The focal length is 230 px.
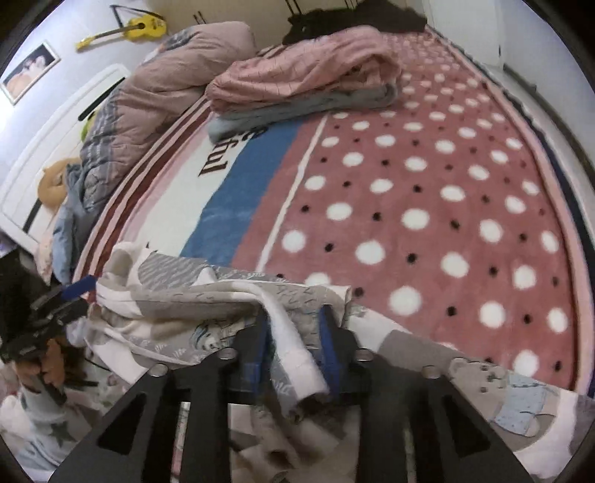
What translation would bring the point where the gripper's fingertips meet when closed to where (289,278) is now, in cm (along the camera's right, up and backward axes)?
(-0.3, 1.8, -3.4)

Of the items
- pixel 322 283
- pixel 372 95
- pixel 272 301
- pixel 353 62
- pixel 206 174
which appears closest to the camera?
pixel 272 301

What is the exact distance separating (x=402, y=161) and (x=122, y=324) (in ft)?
1.002

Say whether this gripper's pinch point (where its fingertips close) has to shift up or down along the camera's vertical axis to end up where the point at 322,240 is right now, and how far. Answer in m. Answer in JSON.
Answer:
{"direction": "up", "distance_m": 0.046}

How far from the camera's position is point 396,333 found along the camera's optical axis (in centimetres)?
9.7

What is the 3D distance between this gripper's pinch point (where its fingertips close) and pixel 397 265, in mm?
73

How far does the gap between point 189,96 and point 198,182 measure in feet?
2.051

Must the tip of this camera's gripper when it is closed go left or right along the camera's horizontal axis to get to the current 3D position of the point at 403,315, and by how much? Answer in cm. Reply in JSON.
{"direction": "right", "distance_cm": 6.5}

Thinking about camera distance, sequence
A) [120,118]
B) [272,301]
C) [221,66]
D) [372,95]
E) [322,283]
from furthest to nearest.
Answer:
[221,66] > [120,118] > [372,95] > [322,283] > [272,301]

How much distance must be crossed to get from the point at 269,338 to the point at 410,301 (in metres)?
0.086

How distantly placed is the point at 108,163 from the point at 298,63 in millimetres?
631

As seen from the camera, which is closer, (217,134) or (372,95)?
(372,95)

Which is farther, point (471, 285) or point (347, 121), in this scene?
point (347, 121)

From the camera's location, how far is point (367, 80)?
192mm

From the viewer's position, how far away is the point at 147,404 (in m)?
0.048

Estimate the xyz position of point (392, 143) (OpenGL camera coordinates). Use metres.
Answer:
(0.096, 0.105, -0.186)

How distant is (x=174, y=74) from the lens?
53.6 centimetres

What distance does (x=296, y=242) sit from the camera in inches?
6.92

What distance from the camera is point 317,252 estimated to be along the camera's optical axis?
165 mm

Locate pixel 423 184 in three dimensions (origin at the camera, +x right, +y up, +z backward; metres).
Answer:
(0.104, 0.054, -0.155)

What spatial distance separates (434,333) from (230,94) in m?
0.354

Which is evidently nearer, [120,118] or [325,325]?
[325,325]

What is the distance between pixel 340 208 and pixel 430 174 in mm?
84

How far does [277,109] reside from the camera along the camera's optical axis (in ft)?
0.893

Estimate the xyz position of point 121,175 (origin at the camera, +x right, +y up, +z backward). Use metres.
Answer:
(-0.529, 0.241, -0.534)

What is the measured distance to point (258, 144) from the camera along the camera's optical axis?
0.276 meters

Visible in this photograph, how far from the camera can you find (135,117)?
1.688ft
